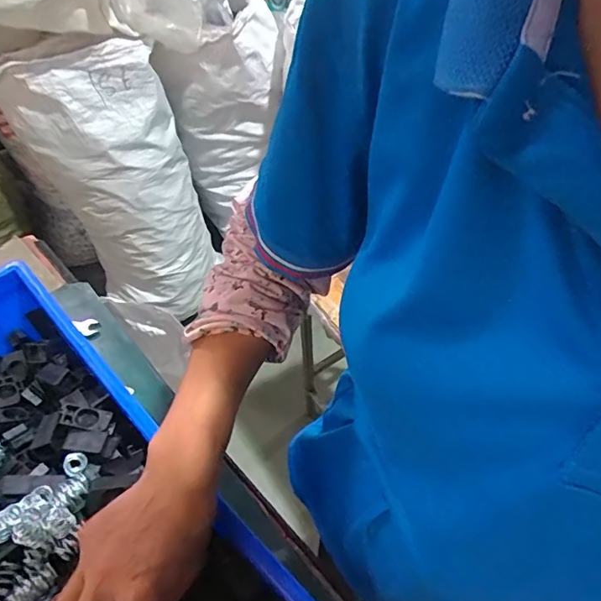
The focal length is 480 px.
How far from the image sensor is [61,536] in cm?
33.9

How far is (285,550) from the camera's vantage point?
1.585ft

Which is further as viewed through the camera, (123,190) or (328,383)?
(328,383)

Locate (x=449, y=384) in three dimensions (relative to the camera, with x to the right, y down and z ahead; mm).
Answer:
(62, 35, 194)

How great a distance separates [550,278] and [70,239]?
5.063ft

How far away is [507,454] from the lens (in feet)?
0.601

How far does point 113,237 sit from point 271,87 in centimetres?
58.2

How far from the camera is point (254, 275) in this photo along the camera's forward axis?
0.354 meters

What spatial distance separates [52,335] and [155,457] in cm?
31.5

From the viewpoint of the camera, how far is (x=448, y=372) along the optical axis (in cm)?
19.3

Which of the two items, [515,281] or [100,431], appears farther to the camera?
[100,431]

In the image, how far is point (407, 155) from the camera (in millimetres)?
190

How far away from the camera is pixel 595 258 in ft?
0.470

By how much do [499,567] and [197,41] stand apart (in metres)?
1.193

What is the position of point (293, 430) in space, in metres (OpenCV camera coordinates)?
(-0.020, 0.379, 1.384)

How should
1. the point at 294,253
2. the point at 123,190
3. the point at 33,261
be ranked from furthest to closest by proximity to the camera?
the point at 123,190 > the point at 33,261 > the point at 294,253

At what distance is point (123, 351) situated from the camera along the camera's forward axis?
2.074 ft

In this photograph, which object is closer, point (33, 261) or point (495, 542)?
point (495, 542)

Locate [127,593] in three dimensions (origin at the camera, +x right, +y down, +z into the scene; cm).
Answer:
(-10.3, 17.5, 28.5)

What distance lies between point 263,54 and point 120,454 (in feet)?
3.645

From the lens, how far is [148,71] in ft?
3.523

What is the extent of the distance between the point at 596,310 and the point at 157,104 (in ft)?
3.894

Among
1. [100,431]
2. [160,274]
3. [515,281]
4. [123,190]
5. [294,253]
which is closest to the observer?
[515,281]
